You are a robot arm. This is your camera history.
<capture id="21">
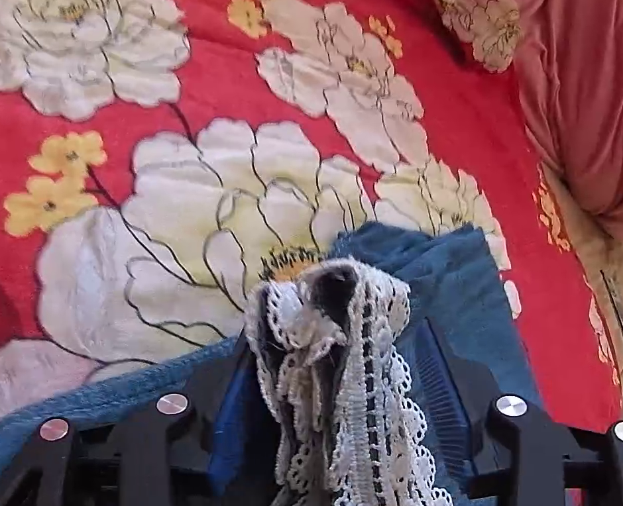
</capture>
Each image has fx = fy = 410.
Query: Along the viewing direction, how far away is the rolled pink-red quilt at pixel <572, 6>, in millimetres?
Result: That's 436 mm.
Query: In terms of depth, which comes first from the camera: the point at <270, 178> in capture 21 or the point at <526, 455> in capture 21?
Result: The point at <526, 455> in capture 21 is nearer.
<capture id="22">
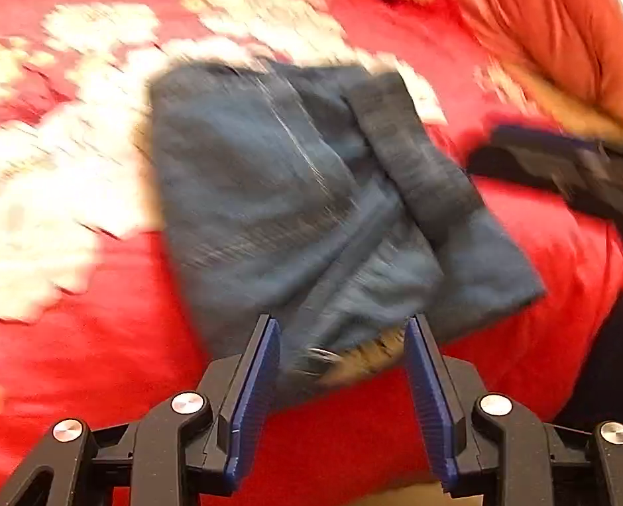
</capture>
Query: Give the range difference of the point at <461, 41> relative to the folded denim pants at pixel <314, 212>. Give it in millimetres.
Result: The point at <461, 41> is farther by 349 mm.
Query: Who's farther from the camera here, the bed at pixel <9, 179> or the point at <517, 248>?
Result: The point at <517, 248> is more distant.
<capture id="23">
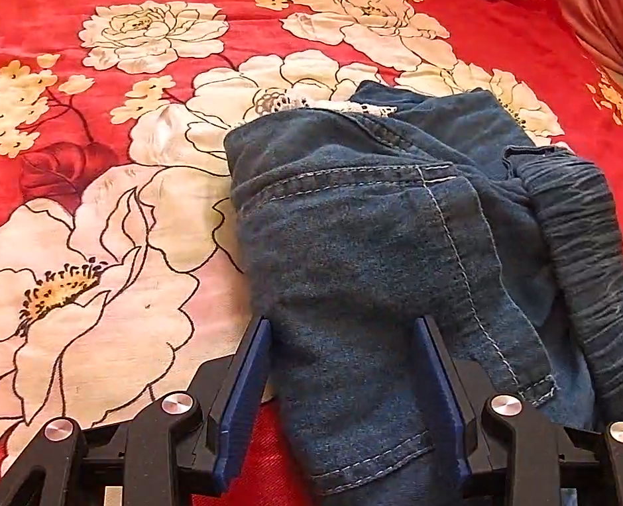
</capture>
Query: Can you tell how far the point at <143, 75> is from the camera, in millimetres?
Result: That's 213 mm.
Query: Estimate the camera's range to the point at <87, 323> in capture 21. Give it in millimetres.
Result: Depth: 106 mm.
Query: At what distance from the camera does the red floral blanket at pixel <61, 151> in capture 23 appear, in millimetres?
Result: Approximately 171 mm.
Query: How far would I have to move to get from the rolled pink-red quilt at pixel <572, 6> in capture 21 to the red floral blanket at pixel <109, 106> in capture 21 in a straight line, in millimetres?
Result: Just about 633 mm.
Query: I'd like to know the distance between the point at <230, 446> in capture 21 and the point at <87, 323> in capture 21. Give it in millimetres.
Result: 59 mm
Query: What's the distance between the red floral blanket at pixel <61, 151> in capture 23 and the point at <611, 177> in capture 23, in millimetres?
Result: Roughly 375 mm in a straight line.
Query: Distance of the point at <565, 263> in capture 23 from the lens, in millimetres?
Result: It's 120 mm away.
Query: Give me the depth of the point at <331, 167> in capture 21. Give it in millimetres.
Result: Looks like 210 mm.
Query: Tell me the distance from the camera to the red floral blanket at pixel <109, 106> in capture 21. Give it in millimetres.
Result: I'd estimate 141 mm.
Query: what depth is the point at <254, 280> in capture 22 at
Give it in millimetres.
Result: 148 mm.
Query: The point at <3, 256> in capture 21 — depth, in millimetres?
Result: It's roughly 97 mm from the lens.
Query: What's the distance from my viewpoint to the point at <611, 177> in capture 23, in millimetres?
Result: Roughly 260 mm from the viewpoint.
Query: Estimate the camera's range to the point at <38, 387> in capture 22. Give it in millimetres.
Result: 120 mm, roughly.
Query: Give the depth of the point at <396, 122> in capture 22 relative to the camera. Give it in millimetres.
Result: Estimated at 187 mm.
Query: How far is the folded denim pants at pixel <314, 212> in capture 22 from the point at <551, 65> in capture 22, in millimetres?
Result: Roughly 664 mm in a straight line.
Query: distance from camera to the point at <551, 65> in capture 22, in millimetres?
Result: I'd estimate 574 mm.
